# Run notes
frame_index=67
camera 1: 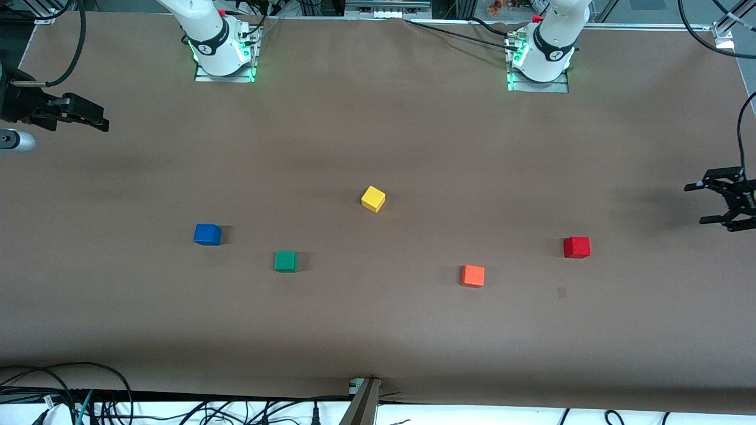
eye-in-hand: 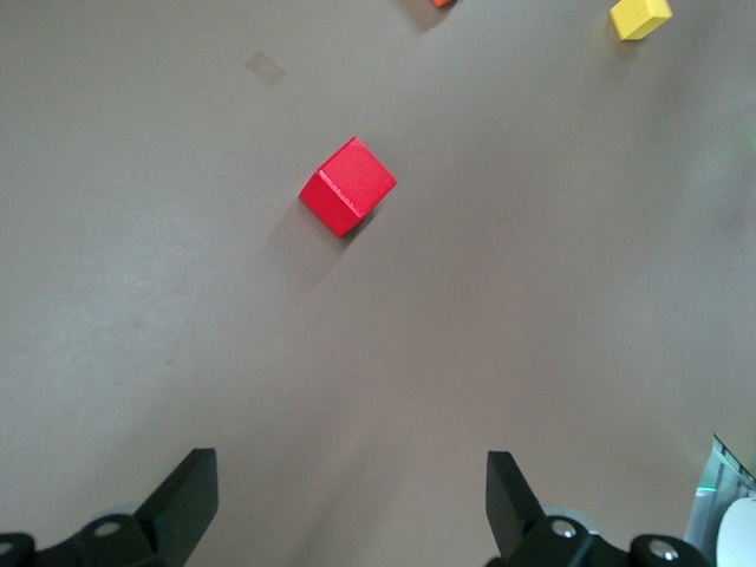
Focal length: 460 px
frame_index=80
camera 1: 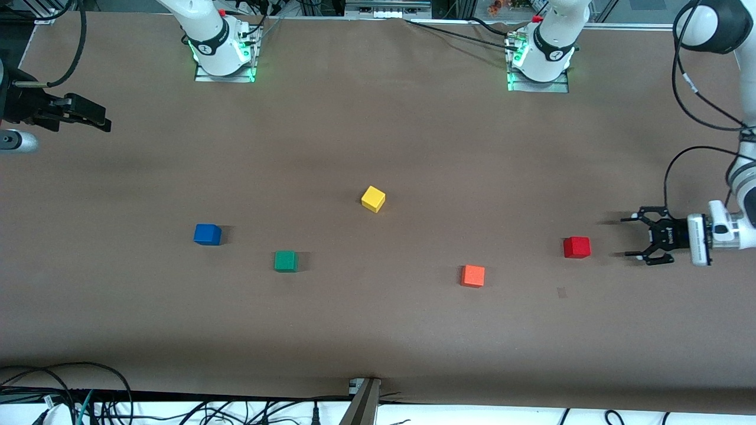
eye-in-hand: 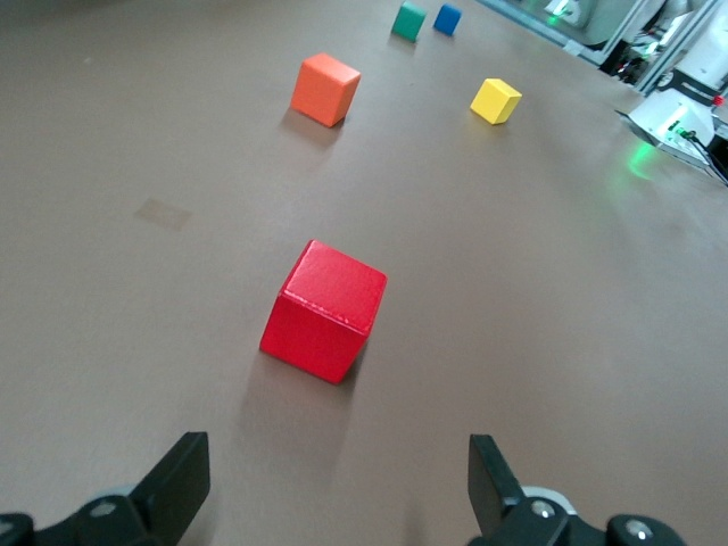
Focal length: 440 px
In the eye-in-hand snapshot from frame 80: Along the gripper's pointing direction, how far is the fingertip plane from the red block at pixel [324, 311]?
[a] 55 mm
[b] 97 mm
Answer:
a
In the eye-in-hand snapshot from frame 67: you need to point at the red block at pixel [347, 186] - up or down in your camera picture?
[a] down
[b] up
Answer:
b
